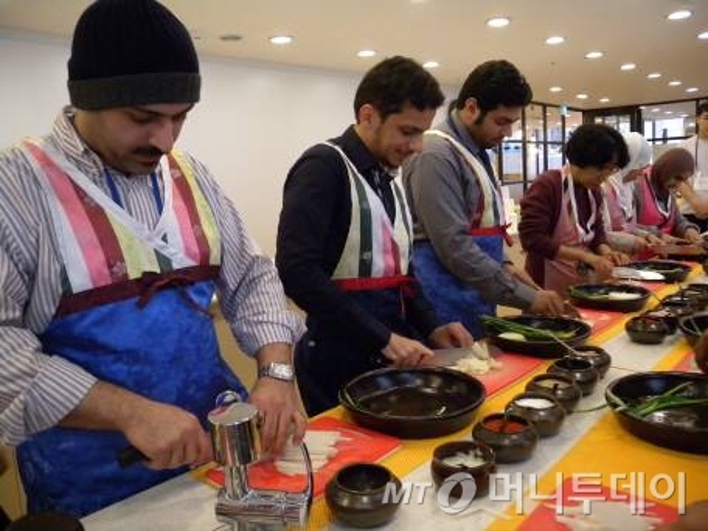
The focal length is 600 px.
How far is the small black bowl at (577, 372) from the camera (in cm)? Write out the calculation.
Opposite edges: (552, 362), (593, 390)
True size: about 11.9 cm
Apparent size = sqrt((593 - 552)^2 + (390 - 362)^2) = 50 px
Depth = focal length * true size / apparent size = 600 * 11.9 / 50 = 142.8 cm
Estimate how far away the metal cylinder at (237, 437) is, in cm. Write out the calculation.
Opposite edges: (234, 401), (234, 464)
True size: about 8.5 cm
Apparent size = 464 - 401 = 63 px
Depth = focal length * true size / apparent size = 600 * 8.5 / 63 = 81.0 cm
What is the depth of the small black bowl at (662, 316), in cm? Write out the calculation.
Opposite edges: (648, 309), (676, 331)
True size: about 11.4 cm
Apparent size = sqrt((676 - 648)^2 + (331 - 309)^2) = 36 px
Depth = focal length * true size / apparent size = 600 * 11.4 / 36 = 190.0 cm
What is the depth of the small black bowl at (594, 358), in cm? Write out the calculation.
Opposite edges: (575, 347), (605, 375)
True size: about 10.7 cm
Apparent size = sqrt((605 - 575)^2 + (375 - 347)^2) = 41 px
Depth = focal length * true size / apparent size = 600 * 10.7 / 41 = 156.6 cm
